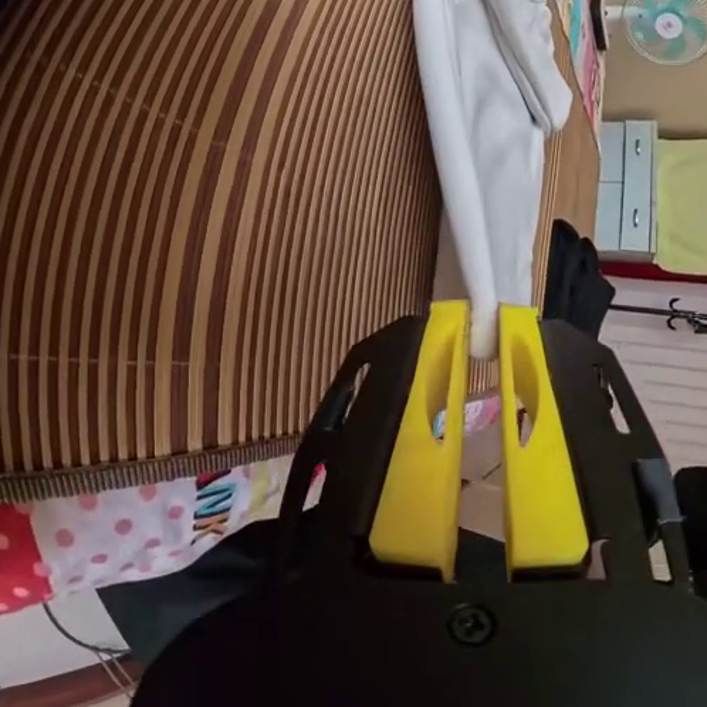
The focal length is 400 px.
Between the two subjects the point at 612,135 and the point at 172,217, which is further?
the point at 612,135

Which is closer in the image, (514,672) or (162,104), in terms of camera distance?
(514,672)

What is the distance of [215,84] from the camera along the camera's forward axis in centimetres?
18.0

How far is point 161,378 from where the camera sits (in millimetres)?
194

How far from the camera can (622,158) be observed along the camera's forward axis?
185.8 cm

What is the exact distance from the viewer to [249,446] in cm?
23.8

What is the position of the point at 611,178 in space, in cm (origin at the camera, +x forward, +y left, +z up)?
(191.4, -149.8, 107.0)

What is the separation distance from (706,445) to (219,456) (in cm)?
308.6

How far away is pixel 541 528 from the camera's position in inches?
2.48

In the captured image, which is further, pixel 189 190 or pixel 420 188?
pixel 420 188

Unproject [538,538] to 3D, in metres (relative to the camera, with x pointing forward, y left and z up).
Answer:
(0.062, -0.030, -0.034)

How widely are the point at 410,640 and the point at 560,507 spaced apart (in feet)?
0.119

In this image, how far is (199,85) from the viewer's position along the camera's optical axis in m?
0.174

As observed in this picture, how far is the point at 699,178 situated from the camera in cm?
168.3

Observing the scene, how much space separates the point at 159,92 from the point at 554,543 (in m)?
0.224

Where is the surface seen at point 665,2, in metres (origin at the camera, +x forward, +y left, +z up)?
(0.769, -0.998, 1.286)

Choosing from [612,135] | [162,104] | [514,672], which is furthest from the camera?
[612,135]

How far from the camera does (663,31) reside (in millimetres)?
867

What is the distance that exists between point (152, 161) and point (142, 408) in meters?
0.112

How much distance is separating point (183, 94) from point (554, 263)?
80.7 centimetres

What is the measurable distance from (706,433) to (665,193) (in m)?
1.714

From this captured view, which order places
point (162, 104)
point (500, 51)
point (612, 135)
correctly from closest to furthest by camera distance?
point (162, 104) < point (500, 51) < point (612, 135)

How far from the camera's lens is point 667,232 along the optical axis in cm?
184.0
